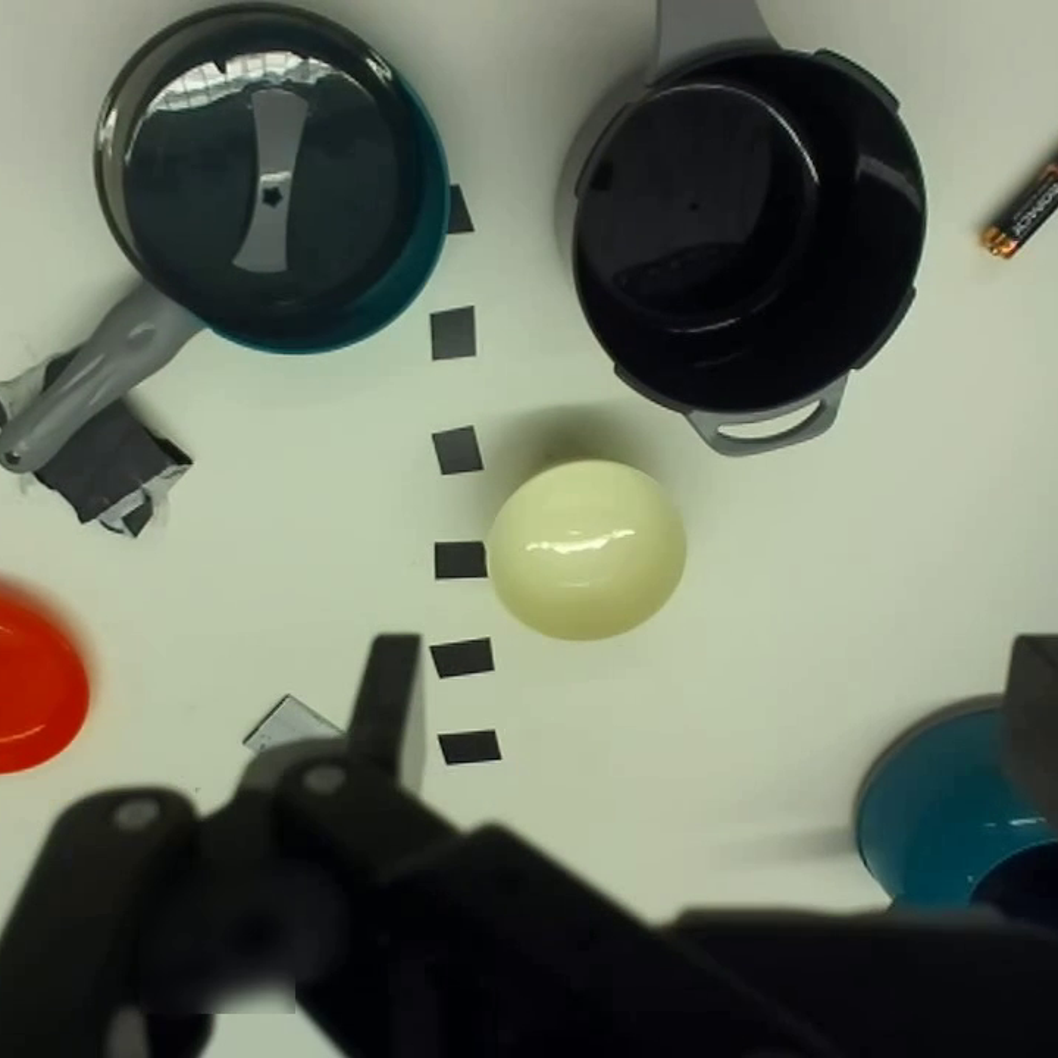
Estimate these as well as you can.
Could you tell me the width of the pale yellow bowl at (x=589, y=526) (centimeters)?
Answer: 8.2
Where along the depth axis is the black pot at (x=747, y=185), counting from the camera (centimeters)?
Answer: 40.7
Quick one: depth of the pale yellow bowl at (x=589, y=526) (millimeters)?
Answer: 447
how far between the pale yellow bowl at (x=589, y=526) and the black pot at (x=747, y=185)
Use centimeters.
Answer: 14.6
